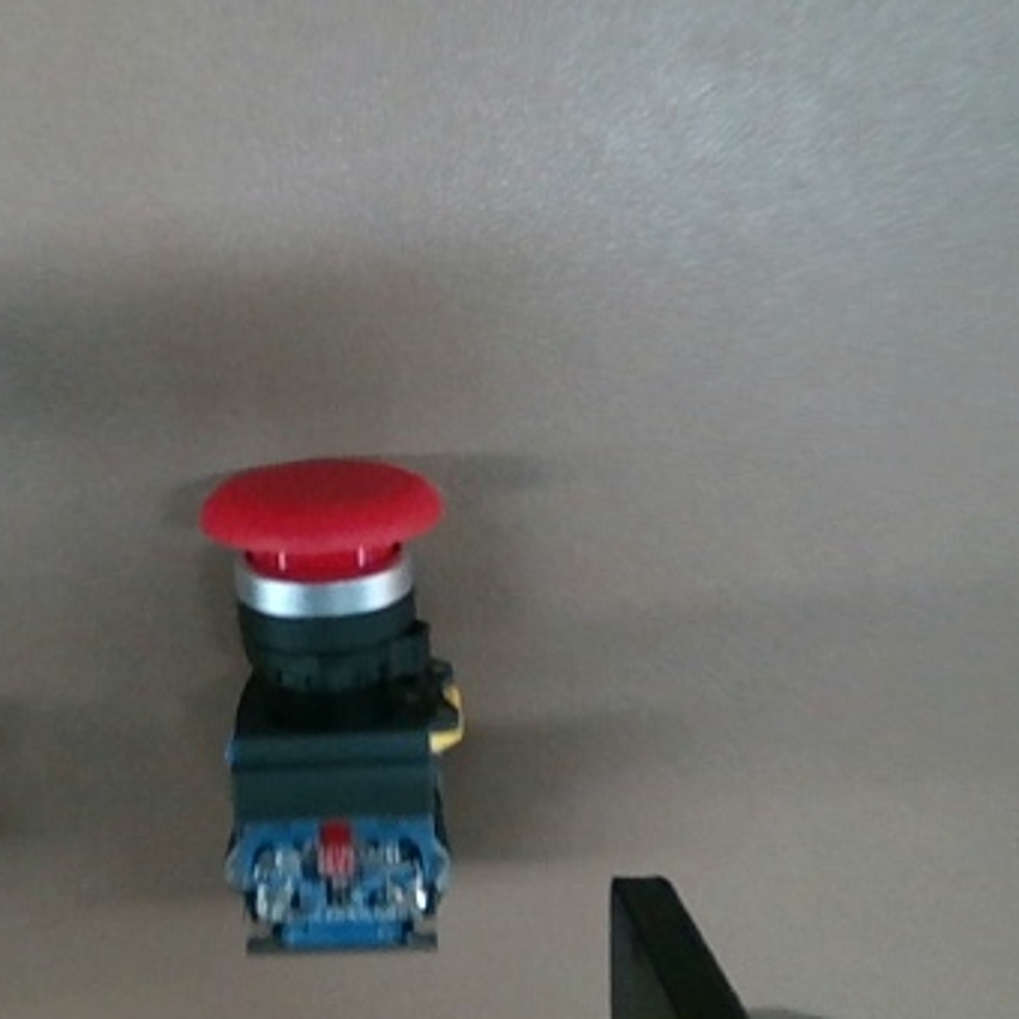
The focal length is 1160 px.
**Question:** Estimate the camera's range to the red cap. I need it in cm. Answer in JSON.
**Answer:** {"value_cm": 18}

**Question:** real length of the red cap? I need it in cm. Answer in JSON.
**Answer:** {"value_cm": 4}

